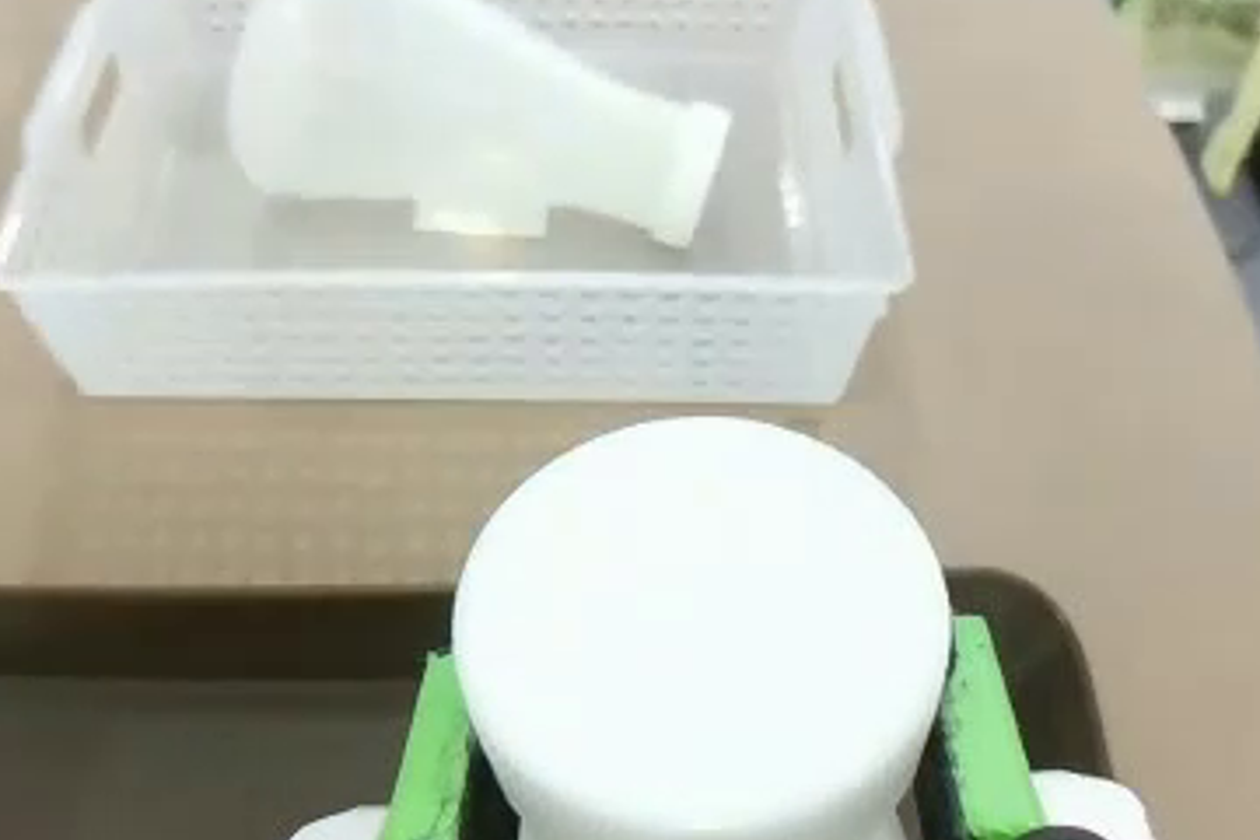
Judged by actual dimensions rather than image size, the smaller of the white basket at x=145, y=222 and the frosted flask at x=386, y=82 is the frosted flask.
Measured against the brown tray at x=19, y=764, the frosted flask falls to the right in the image.
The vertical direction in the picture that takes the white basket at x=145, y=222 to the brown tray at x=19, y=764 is down.
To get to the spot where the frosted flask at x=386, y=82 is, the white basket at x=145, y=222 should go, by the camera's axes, 10.8 cm to the right, 3.7 cm up and 4.5 cm back.
